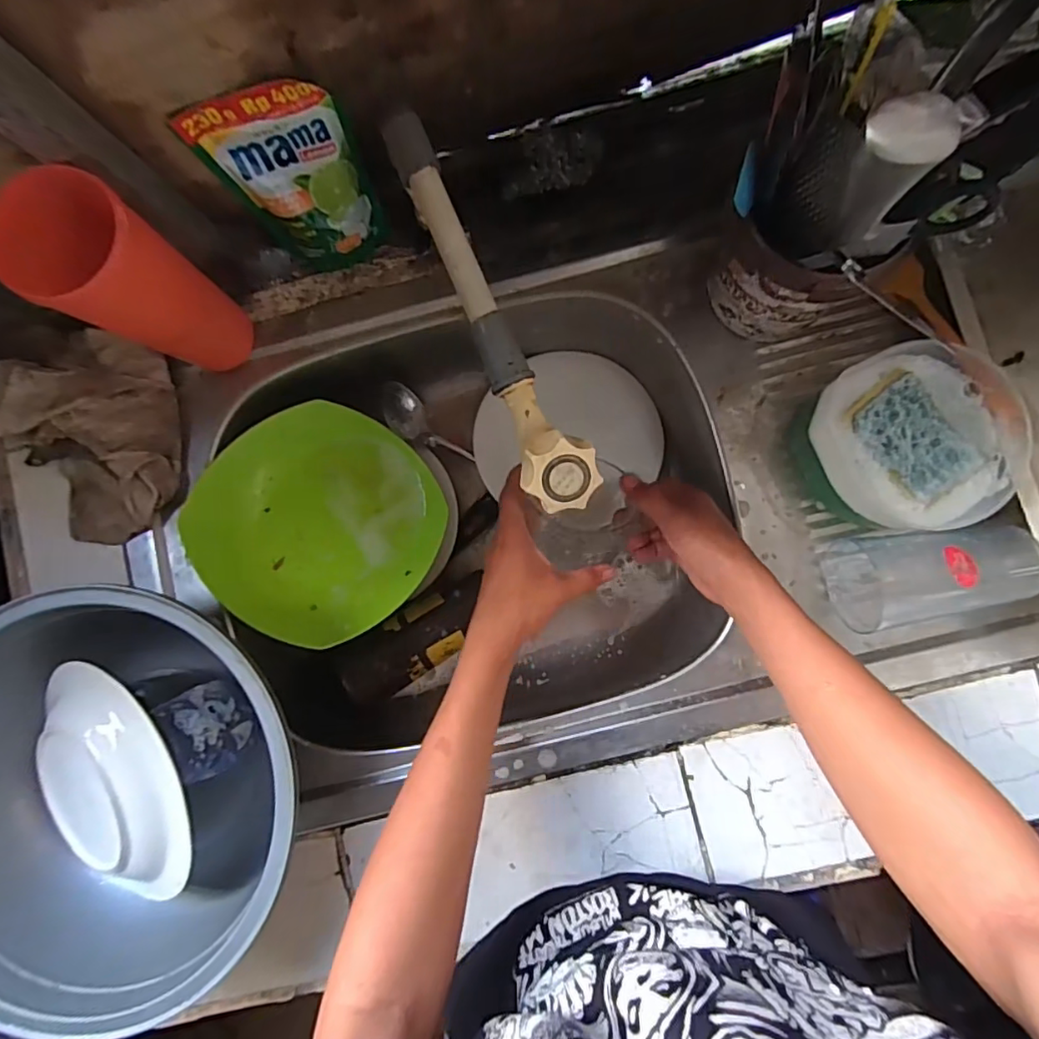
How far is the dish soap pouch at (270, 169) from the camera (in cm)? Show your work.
Edges: (208, 98), (365, 262)
Real span ≈ 18.3 cm
Span in the image = √((365 − 208)² + (262 − 98)²) = 227 px
Focal length ≈ 560 px
Distance = focal length × real span / span in the image = 560 × 18.3 / 227 = 45.1 cm
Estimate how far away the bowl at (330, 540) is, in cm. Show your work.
Edges: (229, 613), (403, 440)
Real span ≈ 23.3 cm
Span in the image = √((403 − 229)² + (613 − 440)²) = 245 px
Distance = focal length × real span / span in the image = 560 × 23.3 / 245 = 53.3 cm
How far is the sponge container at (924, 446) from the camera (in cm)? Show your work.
Edges: (785, 437), (1031, 439)
Real span ≈ 20.1 cm
Span in the image = √((1031 − 785)² + (439 − 437)²) = 246 px
Distance = focal length × real span / span in the image = 560 × 20.1 / 246 = 45.8 cm
